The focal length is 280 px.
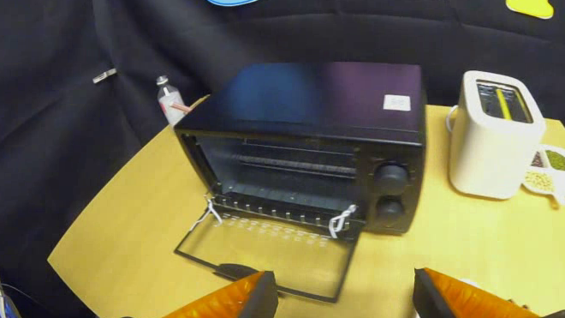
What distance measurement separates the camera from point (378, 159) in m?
0.28

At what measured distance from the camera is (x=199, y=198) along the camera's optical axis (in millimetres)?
528

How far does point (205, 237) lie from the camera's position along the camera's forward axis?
44.5 cm

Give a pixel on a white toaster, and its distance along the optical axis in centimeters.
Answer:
(494, 139), 30.1 centimeters

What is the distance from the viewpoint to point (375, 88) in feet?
1.13

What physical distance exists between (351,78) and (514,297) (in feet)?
1.39

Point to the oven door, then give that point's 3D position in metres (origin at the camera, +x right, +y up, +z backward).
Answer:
(273, 255), at (-0.018, -0.159, -0.387)

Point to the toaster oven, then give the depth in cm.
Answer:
(333, 143), 28.8 cm

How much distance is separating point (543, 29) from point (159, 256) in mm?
1095

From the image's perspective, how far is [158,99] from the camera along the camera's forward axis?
26.59 inches

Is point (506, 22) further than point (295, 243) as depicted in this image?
Yes

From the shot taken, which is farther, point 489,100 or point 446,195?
point 446,195

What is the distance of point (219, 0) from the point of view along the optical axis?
0.72 meters

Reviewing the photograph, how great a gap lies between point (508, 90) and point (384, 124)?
302 millimetres

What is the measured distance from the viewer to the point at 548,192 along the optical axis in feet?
1.00

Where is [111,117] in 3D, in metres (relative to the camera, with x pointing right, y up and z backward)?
(-0.715, 0.189, -0.988)

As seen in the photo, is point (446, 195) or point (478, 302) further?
point (446, 195)

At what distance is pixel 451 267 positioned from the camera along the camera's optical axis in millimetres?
296

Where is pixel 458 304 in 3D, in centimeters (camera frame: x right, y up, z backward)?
(6.9, -7.1, -8.5)

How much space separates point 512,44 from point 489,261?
66.7cm

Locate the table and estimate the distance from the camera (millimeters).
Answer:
(538, 255), 249 millimeters
